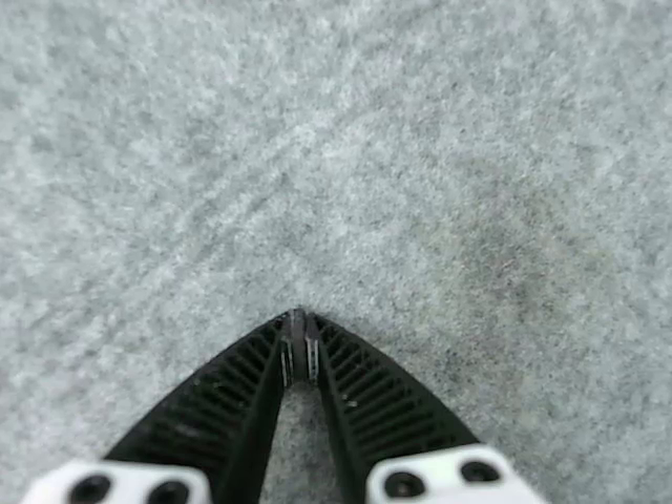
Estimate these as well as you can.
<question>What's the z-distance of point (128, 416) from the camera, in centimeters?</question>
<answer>13.7 centimeters.</answer>
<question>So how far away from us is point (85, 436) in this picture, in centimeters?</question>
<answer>13.6 centimeters.</answer>
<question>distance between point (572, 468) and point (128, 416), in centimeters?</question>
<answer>13.7 centimeters.</answer>
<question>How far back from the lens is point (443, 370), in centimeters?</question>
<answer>14.3 centimeters.</answer>
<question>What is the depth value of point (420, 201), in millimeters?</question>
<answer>139 millimeters.</answer>
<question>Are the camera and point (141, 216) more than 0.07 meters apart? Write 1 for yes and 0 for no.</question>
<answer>1</answer>
